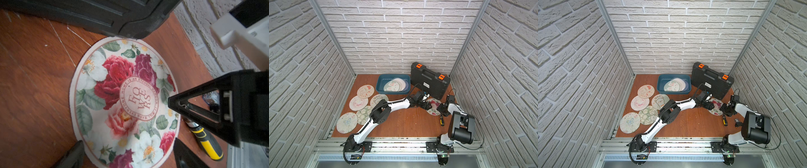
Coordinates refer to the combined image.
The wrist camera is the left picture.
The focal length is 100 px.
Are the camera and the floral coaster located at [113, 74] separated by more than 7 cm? Yes.
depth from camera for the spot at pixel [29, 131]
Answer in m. Looks like 0.08 m.
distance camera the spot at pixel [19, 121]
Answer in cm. About 7 cm.
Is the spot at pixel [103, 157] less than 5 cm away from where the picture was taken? No.
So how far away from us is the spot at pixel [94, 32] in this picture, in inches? Depth: 5 in.
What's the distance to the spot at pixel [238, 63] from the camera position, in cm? 34 cm or so.
